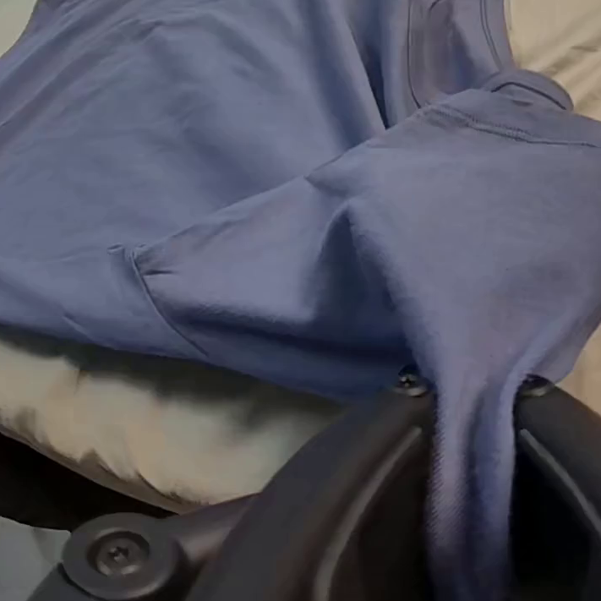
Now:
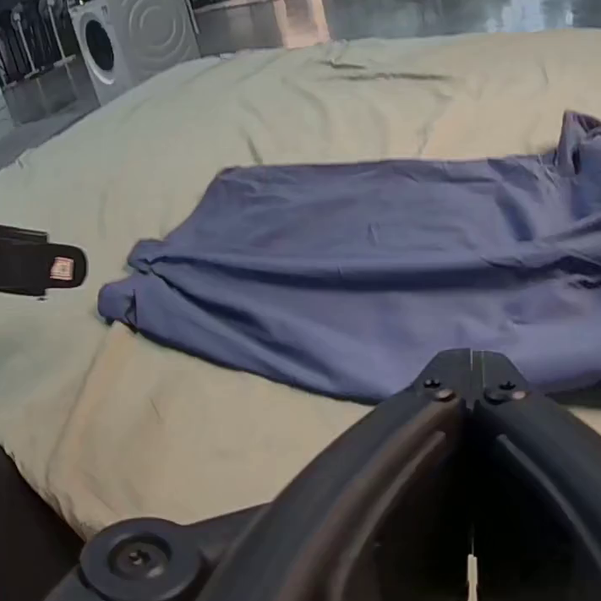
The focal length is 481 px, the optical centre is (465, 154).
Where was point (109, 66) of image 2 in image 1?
out of view
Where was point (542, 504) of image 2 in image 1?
on the gripper
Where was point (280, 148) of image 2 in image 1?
out of view
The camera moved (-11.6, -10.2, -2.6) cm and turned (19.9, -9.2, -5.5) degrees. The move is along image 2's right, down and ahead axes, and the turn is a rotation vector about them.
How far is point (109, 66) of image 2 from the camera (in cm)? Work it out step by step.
In image 1: out of view, so can't triangulate
Estimated depth: about 236.3 cm
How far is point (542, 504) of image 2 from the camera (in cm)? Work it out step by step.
In image 1: it moves with the camera, so can't triangulate
Estimated depth: about 6.5 cm
